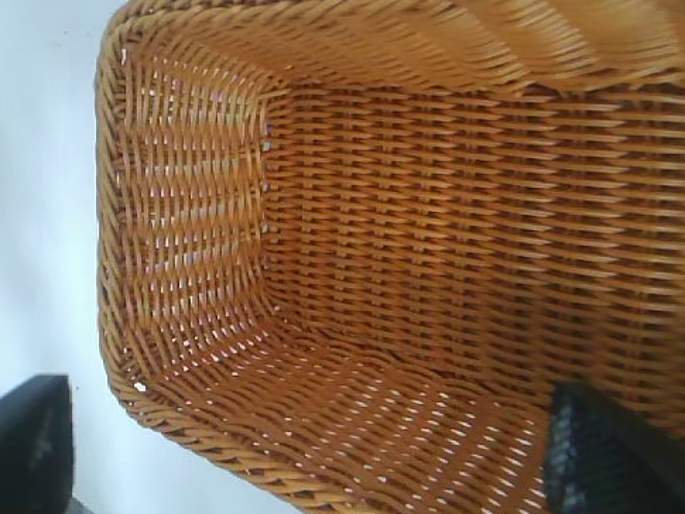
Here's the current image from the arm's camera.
distance from the spot at 382,14 to the spot at 136,236, in centimetres? Tell me briefly.
16.5 centimetres
distance from the basket at 181,86 to the spot at 600,158, in centimetres? Tell me briefly.
18.4 centimetres
distance from the spot at 60,336 to the spot at 44,69, in centimetres? Tell me briefly.
19.6 centimetres
distance from the spot at 500,470 to the spot at 648,473, in centimetres? Tell me briefly.
17.5 centimetres
What's the camera depth reading for the spot at 136,236, in centimetres? Answer in a sentence.
It's 33.3 centimetres away.
Depth to the spot at 648,473, please. Report lengths in centimetres. Tell me briefly.
Around 9.3 centimetres.
The basket at 181,86 vs the spot at 60,336: is the first one nearer the camera?
yes
